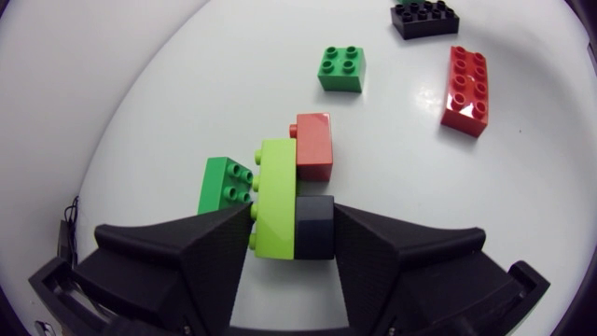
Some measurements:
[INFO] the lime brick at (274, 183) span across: 1.9 cm
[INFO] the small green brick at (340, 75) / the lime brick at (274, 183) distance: 8.9 cm
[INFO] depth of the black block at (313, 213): 10.0 cm
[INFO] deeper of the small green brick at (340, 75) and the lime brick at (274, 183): the small green brick
